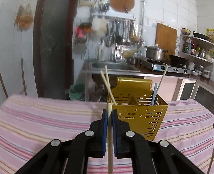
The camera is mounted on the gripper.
Q: Need depth of the yellow perforated utensil holder @ [139, 114] from the camera.
A: 24.4 cm.
Q: How far into the scene is the striped tablecloth @ [38, 125], counting from the camera?
A: 28.8 cm.
Q: how far away is the striped tablecloth @ [38, 125] from the point at [102, 95]
A: 116.6 cm.
